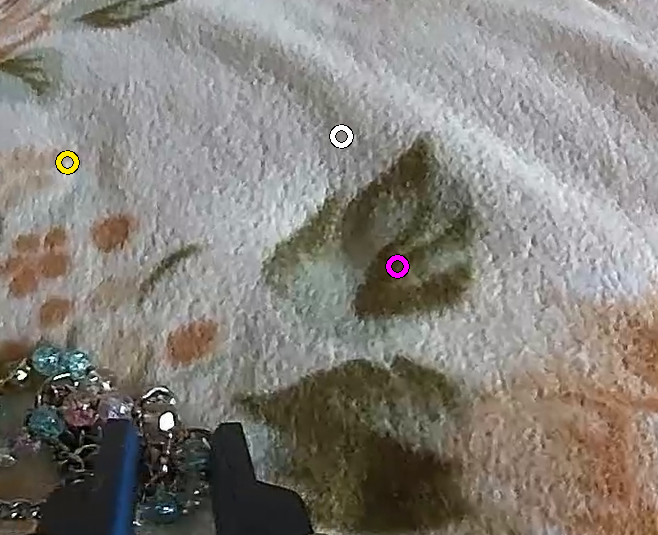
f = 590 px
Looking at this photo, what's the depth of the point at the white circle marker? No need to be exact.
7in
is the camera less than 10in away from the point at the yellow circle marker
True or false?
True
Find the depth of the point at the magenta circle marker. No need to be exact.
6in
